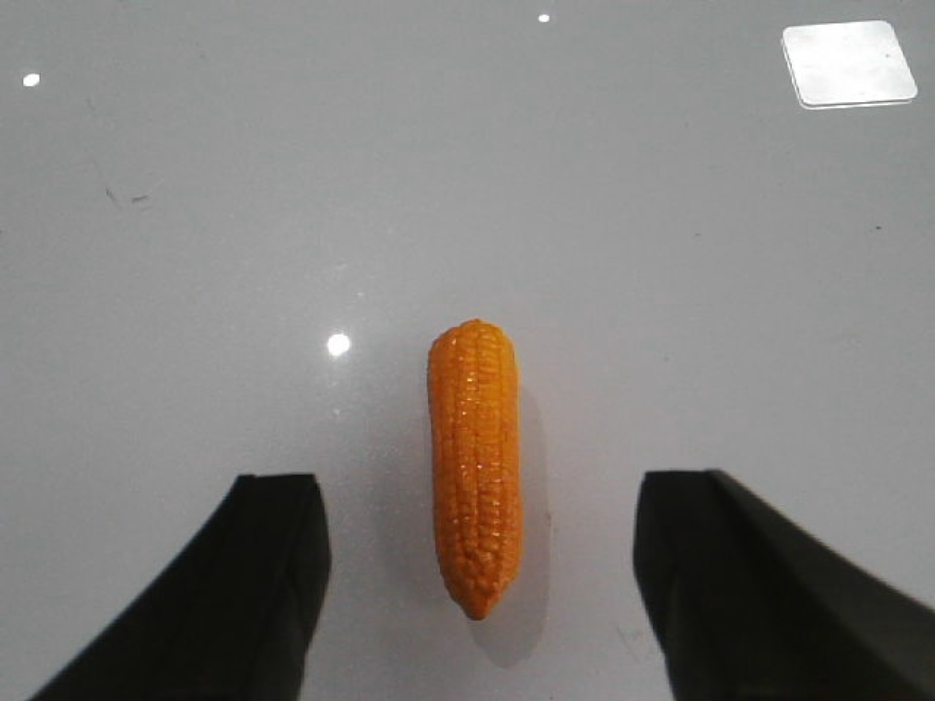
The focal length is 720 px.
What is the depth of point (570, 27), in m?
0.516
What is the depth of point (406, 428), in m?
0.374
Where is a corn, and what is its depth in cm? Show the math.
Pixel: (472, 364)
Edge pixels: (471, 322), (480, 618)
Span in the image = √((480 - 471)² + (618 - 322)²) = 296 px
Physical span ≈ 13.4 cm
Distance = focal length · physical span / span in the image = 720 · 13.4 / 296 = 32.6 cm
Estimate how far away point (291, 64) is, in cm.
52.2
